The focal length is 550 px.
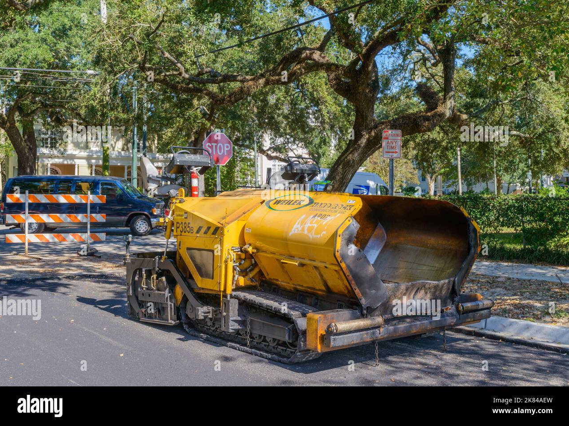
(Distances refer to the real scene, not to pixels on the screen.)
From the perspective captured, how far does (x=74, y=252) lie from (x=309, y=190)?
33.6 ft

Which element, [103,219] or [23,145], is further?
[23,145]

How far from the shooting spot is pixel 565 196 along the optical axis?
12.1 metres

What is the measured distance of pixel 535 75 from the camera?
11.4 metres

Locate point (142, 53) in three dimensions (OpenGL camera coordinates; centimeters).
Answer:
(-380, 428, -1475)

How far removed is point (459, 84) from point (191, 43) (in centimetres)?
915

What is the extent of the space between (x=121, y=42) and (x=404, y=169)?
145 ft

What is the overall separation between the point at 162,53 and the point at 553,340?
12120 mm

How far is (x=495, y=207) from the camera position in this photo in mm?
12941

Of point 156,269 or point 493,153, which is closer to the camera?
point 156,269

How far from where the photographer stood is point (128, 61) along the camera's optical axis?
15.0 m

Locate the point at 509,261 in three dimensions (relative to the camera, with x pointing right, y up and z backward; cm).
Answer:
(518, -112, -1269)

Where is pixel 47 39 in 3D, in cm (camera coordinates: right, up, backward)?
(-1140, 836, -2651)

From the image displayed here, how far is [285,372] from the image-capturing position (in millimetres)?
5625

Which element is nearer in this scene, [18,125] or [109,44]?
[109,44]

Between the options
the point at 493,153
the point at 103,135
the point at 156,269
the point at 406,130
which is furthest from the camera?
the point at 103,135

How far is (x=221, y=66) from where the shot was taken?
82.2ft

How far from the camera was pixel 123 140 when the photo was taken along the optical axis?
48.7m

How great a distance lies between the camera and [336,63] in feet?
45.2

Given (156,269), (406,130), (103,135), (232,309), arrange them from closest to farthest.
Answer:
(232,309) → (156,269) → (406,130) → (103,135)

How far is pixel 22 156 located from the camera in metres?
31.1

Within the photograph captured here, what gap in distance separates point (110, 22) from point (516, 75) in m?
10.5

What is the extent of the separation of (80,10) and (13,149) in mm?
26957
